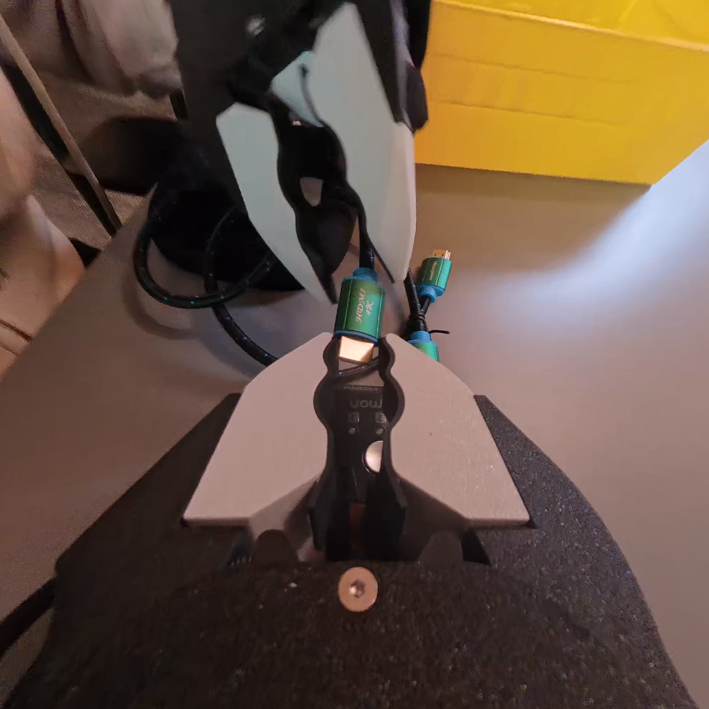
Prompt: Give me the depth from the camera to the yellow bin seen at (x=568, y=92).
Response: About 9.2 inches from the camera.

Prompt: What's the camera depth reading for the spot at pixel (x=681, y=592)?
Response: About 6.3 inches from the camera.

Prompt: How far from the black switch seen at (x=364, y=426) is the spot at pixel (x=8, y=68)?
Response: 14.0 inches

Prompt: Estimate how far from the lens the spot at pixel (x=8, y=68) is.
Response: Roughly 9.7 inches from the viewpoint.

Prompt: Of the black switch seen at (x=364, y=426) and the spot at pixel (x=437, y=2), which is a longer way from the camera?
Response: The spot at pixel (x=437, y=2) lies farther out.

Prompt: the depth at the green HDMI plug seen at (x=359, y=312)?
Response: I'd say 5.2 inches.

